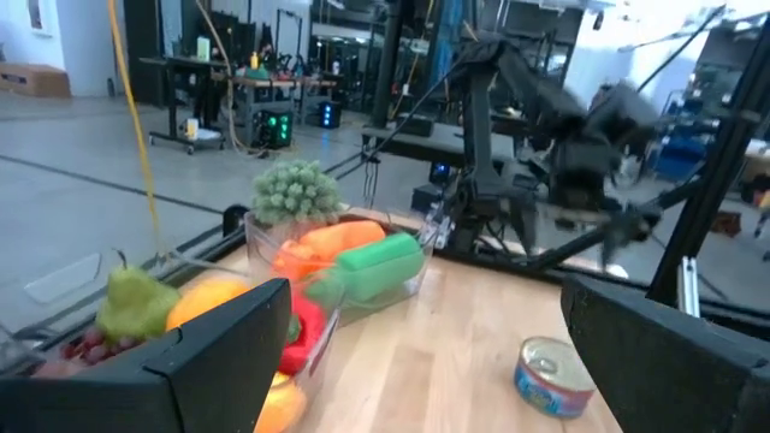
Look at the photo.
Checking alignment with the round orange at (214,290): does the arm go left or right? Left.
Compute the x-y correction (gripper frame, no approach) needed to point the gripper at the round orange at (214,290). 14.9 centimetres left, then 10.3 centimetres down.
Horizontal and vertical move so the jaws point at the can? 16.0 centimetres right, then 23.7 centimetres down.
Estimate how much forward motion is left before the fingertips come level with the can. 22.8 centimetres.
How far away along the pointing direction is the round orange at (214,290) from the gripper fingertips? 17.5 centimetres.
